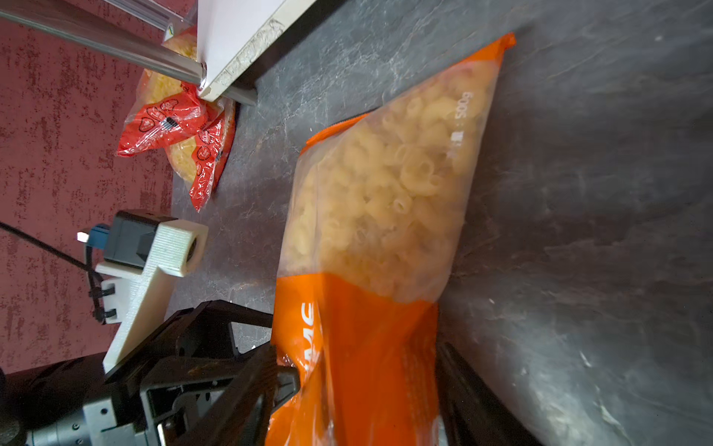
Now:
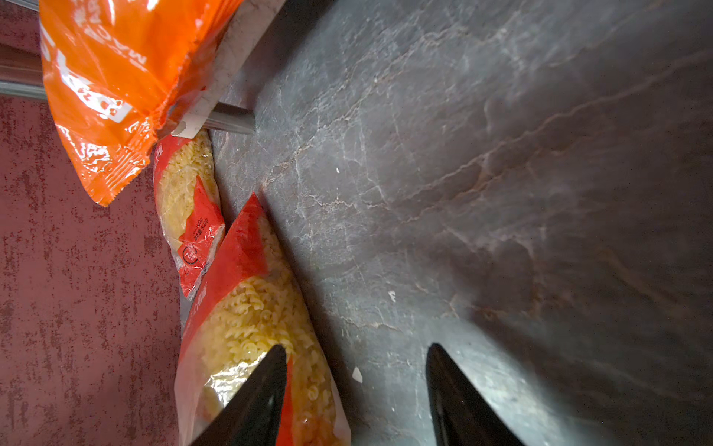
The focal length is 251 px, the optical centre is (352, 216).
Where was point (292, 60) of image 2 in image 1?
[289, 58]
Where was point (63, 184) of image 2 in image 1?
[75, 134]
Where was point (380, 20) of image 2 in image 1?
[342, 43]
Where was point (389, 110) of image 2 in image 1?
[342, 94]
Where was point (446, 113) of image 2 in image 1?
[367, 97]
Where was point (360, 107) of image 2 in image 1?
[327, 91]
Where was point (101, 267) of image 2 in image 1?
[99, 211]
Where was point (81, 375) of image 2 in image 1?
[72, 303]
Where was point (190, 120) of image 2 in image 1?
[215, 87]
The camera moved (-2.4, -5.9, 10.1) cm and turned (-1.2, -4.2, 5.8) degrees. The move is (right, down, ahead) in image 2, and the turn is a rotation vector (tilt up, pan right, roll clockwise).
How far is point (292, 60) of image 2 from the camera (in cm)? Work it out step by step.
Match in image 1: (289, 58)
Lens distortion: small, but non-square pixels can throw off triangulation
Depth: about 19.7 cm
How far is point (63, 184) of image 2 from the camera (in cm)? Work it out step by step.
Match in image 1: (75, 134)
Lens distortion: small
With the camera's turn undone = (75, 134) rotated by (1.2, 4.2, -5.8) degrees = (105, 160)
Parallax in x = 105 - 63 = 42 px
Pixels from centre = 105 - 352 = -247 px
Depth = (focal length * move right - pixels from centre * move ahead) / parallax = (251 * (-2.4) - (-247) * 10.1) / 42 = (-602.4 - (-2494.7)) / 42 = 1892.3 / 42 = 45.1 cm
